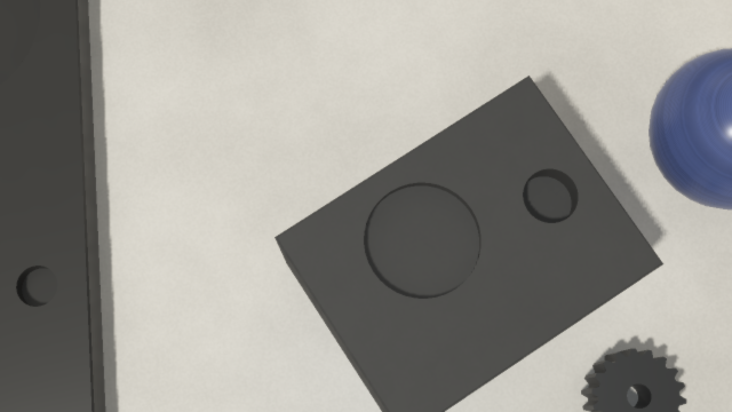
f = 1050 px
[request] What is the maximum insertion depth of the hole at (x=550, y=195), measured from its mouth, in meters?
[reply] 0.008
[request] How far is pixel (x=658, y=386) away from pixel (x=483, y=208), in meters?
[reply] 0.066
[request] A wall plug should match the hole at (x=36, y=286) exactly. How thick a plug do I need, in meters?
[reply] 0.010
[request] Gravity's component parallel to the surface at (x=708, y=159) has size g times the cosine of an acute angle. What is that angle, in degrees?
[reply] 40
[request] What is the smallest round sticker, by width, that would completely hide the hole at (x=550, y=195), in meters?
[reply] 0.012
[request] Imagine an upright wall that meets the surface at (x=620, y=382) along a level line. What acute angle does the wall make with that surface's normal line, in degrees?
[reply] 0
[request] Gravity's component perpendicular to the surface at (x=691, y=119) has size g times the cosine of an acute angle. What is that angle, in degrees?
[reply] 49
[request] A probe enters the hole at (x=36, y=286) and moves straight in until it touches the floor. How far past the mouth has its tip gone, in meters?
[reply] 0.005
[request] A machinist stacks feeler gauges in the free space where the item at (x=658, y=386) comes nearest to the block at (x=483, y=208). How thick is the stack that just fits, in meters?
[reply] 0.013
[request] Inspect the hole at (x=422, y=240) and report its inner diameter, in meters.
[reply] 0.026
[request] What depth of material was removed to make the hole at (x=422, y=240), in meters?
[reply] 0.003
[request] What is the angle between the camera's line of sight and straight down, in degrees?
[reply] 11
